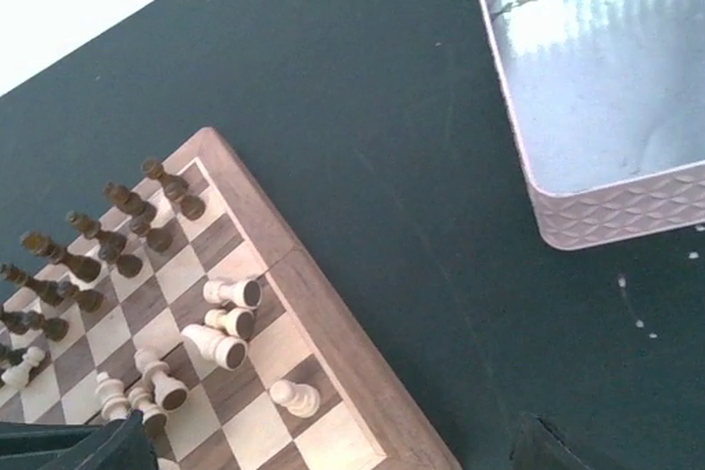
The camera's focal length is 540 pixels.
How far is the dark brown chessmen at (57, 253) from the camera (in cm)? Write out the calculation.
True size ≈ 5.3 cm
Edges: (23, 237), (98, 274)
Size in pixels = √((98 − 23)² + (274 − 237)²) = 84 px
Depth = focal length × true size / size in pixels = 540 × 5.3 / 84 = 34.1 cm
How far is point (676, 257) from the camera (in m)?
0.237
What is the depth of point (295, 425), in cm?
25.6
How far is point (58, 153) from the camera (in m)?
0.515
